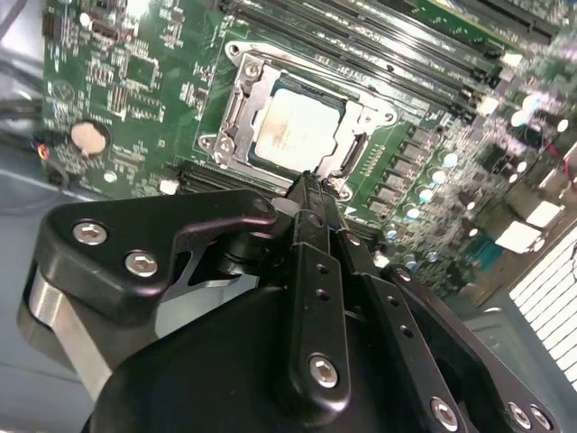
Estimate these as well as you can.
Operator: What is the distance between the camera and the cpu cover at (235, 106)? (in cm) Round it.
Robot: 20 cm
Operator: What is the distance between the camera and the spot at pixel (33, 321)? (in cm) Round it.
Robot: 7 cm
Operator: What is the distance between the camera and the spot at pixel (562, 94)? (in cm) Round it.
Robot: 20 cm
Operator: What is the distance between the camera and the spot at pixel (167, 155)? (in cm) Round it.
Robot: 22 cm
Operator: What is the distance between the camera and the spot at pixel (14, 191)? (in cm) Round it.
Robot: 21 cm
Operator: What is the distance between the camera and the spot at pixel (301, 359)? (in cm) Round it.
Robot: 6 cm
